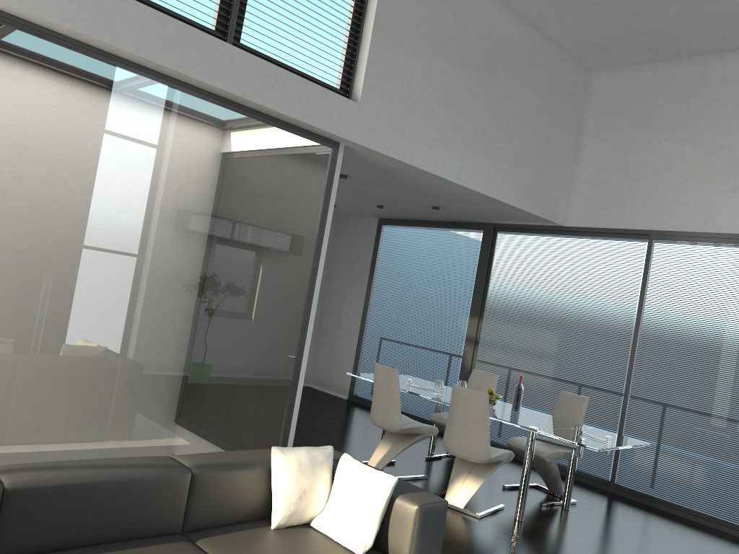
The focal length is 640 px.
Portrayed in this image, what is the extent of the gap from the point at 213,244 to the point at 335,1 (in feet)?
6.98

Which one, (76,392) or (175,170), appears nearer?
(76,392)

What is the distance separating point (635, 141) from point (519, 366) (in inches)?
109

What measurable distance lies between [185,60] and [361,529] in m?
2.91

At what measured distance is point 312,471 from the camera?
313cm

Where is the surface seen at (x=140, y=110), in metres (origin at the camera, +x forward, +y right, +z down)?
(3.94, -1.41, -1.02)

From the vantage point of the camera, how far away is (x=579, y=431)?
5283 mm

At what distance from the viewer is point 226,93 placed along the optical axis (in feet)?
13.8

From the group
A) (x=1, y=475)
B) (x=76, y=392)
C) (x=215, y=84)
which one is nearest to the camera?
(x=1, y=475)

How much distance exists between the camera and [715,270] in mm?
6085

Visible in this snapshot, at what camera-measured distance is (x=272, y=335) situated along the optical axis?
4796 mm

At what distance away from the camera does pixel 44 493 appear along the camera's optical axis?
93.9 inches

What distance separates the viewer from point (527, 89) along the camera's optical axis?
21.4ft

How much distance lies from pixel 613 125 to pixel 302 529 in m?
5.74

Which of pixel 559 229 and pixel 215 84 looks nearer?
pixel 215 84

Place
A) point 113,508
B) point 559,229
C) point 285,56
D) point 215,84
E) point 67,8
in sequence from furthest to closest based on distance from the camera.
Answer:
point 559,229 > point 285,56 > point 215,84 > point 67,8 > point 113,508

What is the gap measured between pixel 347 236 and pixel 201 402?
18.6 ft

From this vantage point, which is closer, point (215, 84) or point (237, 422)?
point (215, 84)

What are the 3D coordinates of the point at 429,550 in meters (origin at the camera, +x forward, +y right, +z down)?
(2.92, 0.27, 1.25)

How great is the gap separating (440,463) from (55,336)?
159 inches

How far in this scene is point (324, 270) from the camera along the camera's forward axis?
9975mm

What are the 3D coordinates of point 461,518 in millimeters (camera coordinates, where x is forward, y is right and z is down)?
(4853, 698, 1831)

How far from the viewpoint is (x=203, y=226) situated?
4.31 meters
